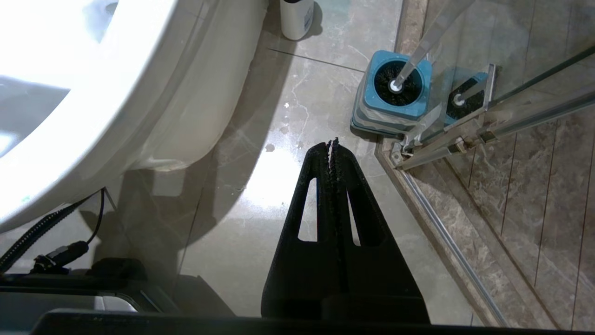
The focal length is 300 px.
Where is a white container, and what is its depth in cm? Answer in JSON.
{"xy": [296, 23], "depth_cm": 60.7}
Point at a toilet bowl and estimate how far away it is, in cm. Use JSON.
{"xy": [124, 70], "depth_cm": 24.3}
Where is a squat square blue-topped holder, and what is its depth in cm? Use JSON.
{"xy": [412, 110], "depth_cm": 47.0}
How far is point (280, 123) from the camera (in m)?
0.64
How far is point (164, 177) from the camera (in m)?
0.63
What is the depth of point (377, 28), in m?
0.68
